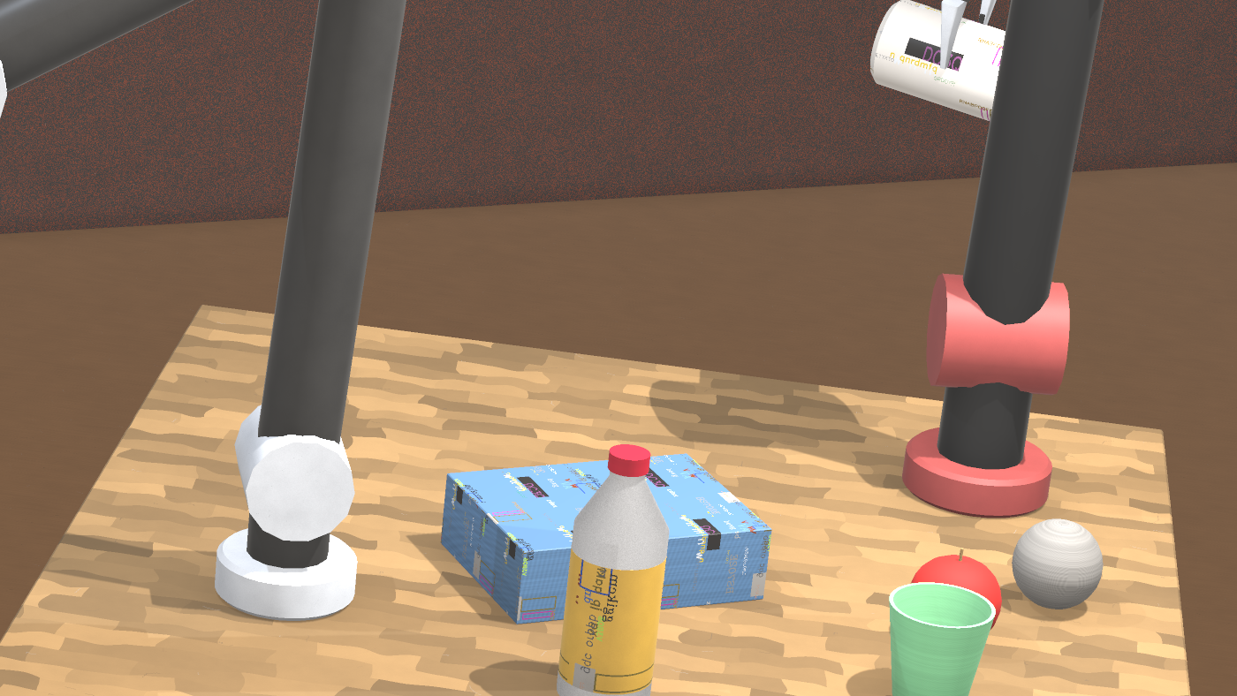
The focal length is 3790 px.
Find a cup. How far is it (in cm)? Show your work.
Location: (937, 639)
Opposite edges: (891, 639), (986, 639)
Size in the image = 986 − 891 = 95 px
True size ≈ 7.1 cm
Depth = focal length × true size / size in the image = 3790 × 7.1 / 95 = 283.3 cm
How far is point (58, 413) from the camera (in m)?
5.546
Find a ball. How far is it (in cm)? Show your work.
Location: (1057, 563)
Opposite edges: (1012, 564), (1102, 564)
Size in the image = 1102 − 1012 = 90 px
True size ≈ 7.1 cm
Depth = focal length × true size / size in the image = 3790 × 7.1 / 90 = 299.0 cm
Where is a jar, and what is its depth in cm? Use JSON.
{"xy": [919, 58], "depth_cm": 346.2}
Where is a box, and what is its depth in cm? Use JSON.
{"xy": [541, 509], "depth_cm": 295.9}
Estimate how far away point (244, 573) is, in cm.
286.0
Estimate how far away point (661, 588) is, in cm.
276.7
